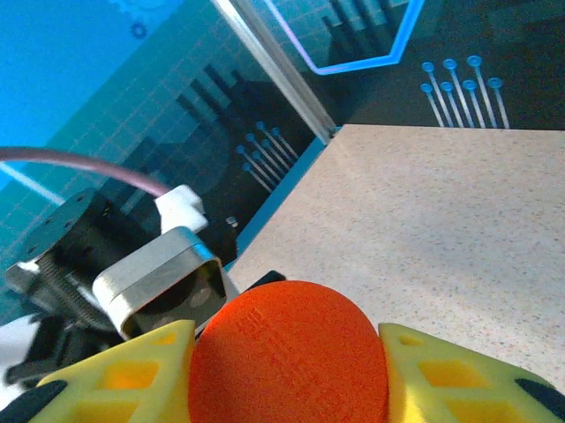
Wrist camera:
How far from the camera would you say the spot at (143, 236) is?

It's roughly 21.7 centimetres from the lens.

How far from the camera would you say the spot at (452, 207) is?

It's roughly 50.0 centimetres from the lens.

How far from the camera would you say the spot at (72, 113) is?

It's roughly 59.5 centimetres from the lens.

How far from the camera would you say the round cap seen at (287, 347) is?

It's roughly 8.0 centimetres from the lens.

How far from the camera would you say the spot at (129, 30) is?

It's roughly 61.4 centimetres from the lens.

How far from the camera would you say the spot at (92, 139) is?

It's roughly 61.9 centimetres from the lens.

